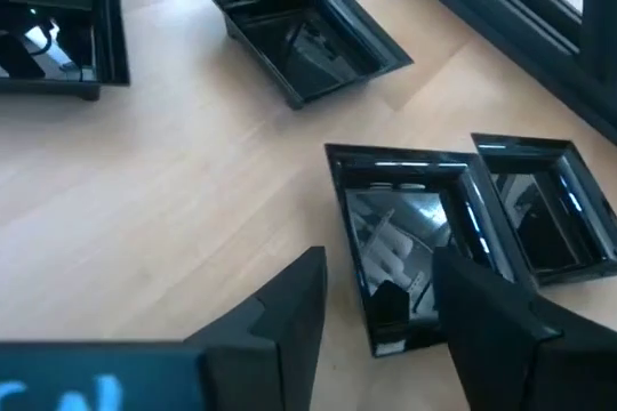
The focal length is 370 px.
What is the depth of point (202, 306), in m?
0.084
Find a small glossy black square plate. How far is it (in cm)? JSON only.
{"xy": [578, 247], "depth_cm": 13.7}
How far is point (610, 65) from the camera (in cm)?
19.0
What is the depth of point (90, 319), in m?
0.075
